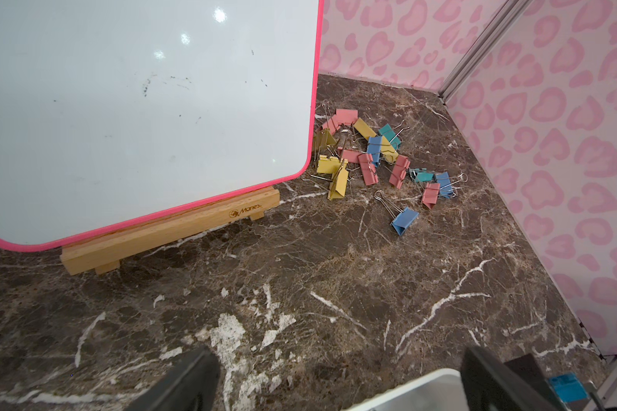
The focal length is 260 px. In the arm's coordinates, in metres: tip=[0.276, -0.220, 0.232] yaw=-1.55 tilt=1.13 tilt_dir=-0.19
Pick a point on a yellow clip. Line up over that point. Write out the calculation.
Yellow clip: at (339, 182)
Spot straight below the gripper: (254, 390)
Error right in the image ≈ 0.076 m
Error up in the image ≈ 0.253 m
Image right, in the arm's axes = (cos(yaw), sin(yaw)) = (cos(-1.55), sin(-1.55)) = (0.021, -1.000)
Image up, in the arm's axes = (-sin(yaw), cos(yaw)) = (1.000, 0.021)
Move = error right × image right + error up × image up = 0.076 × (0.021, -1.000) + 0.253 × (1.000, 0.021) = (0.255, -0.071) m
New position = tip + move = (0.276, -0.220) + (0.255, -0.071) = (0.531, -0.291) m
Length of the move = √(0.255² + (-0.071)²) = 0.265 m
Already lined up (within 0.02 m)? 0.265 ≥ 0.02, so no
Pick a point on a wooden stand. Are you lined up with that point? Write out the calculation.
Wooden stand: at (98, 252)
Spot straight below the gripper: (254, 390)
Error right in the image ≈ -0.150 m
Error up in the image ≈ 0.084 m
Image right, in the arm's axes = (cos(yaw), sin(yaw)) = (cos(-1.55), sin(-1.55)) = (0.021, -1.000)
Image up, in the arm's axes = (-sin(yaw), cos(yaw)) = (1.000, 0.021)
Move = error right × image right + error up × image up = -0.150 × (0.021, -1.000) + 0.084 × (1.000, 0.021) = (0.081, 0.152) m
New position = tip + move = (0.276, -0.220) + (0.081, 0.152) = (0.357, -0.068) m
Length of the move = √(0.081² + 0.152²) = 0.172 m
Lined up (within 0.02 m)? 0.172 ≥ 0.02, so no
